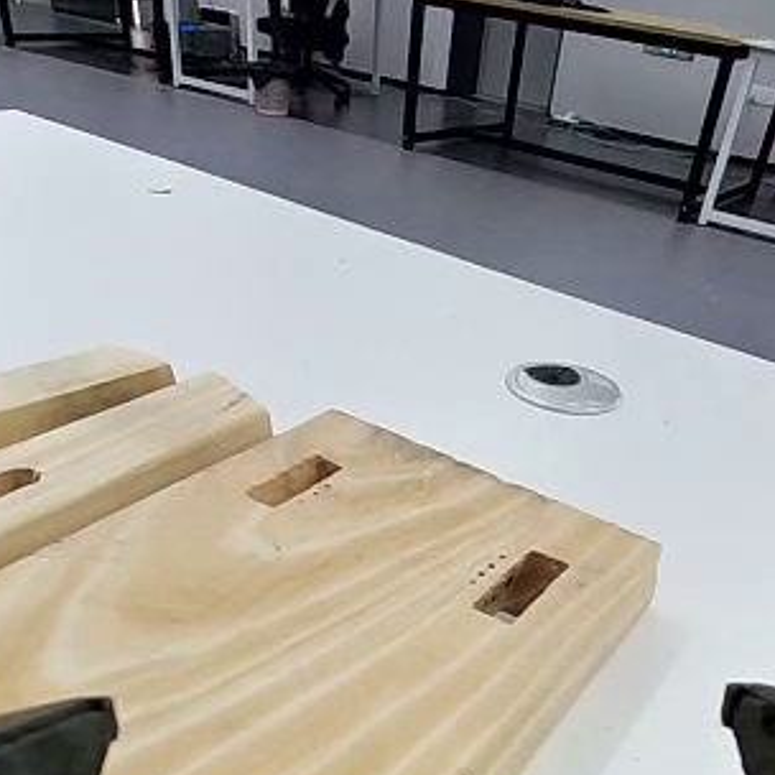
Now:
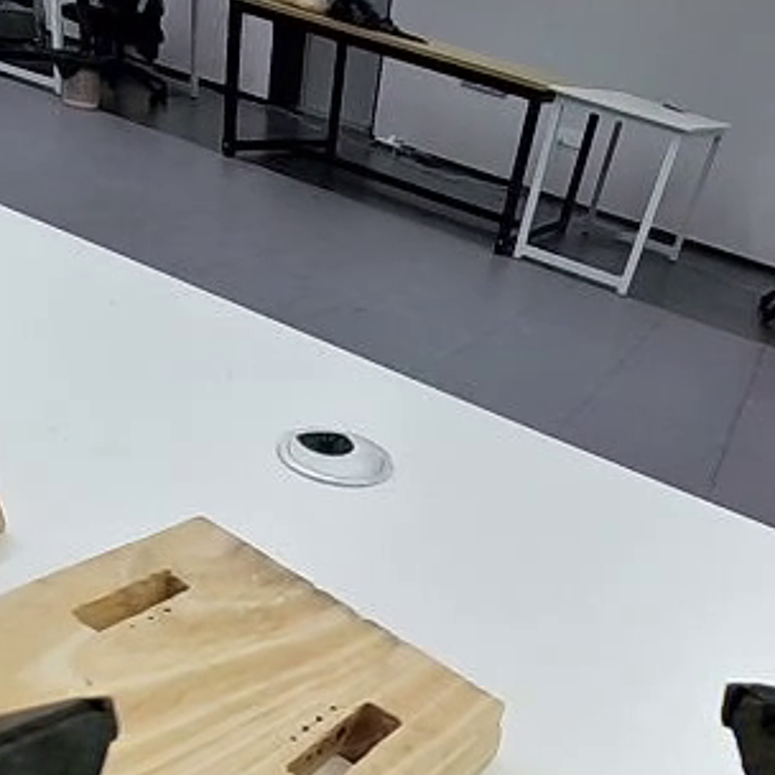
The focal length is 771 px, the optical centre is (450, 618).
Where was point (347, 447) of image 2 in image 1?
[574, 379]
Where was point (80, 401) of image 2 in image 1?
[325, 343]
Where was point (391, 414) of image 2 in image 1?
[614, 348]
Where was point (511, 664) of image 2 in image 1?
[767, 576]
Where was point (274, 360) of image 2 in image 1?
[494, 303]
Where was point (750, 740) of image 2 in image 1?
on the gripper
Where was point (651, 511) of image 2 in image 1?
out of view
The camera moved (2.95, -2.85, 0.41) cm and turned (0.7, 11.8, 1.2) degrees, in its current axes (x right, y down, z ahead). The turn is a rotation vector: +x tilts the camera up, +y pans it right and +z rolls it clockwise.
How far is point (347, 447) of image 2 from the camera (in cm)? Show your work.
In image 1: (574, 379)
Lens distortion: small
With the camera's turn undone = (574, 379) rotated by (-0.7, -11.8, -1.2) degrees = (409, 391)
Disparity in x = 409 - 347 = 62 px
Pixels from centre = 409 - 450 = -41 px
Depth = (focal length * move right - pixels from centre * move ahead) / disparity = (771 * 2.95 - (-41) * 0.41) / 62 = (2274.45 - (-16.81)) / 62 = 2291.26 / 62 = 37.0 cm
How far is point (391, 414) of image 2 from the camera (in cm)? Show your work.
In image 1: (614, 348)
Lens distortion: small
With the camera's turn undone = (614, 348) rotated by (-0.7, -11.8, -1.2) degrees = (447, 362)
Disparity in x = 447 - 391 = 56 px
Pixels from centre = 447 - 450 = -3 px
Depth = (focal length * move right - pixels from centre * move ahead) / disparity = (771 * 2.95 - (-3) * 0.41) / 56 = (2274.45 - (-1.23)) / 56 = 2275.68 / 56 = 40.6 cm
